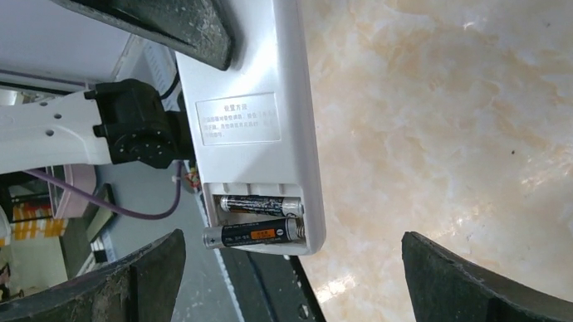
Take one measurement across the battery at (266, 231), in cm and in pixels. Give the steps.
Actual span ~ 4.5 cm
Edges: (204, 237), (304, 229)
Span in pixels = sqrt((304 - 204)**2 + (237 - 229)**2) = 100 px
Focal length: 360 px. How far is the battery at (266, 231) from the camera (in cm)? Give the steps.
Distance from the camera = focal length * actual span / span in pixels = 360 * 4.5 / 100 = 16.2 cm
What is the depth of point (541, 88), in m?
0.242
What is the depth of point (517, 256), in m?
0.257
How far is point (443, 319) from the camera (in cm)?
10.7
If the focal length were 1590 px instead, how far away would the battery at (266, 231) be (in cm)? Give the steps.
Distance from the camera = focal length * actual span / span in pixels = 1590 * 4.5 / 100 = 71.5 cm
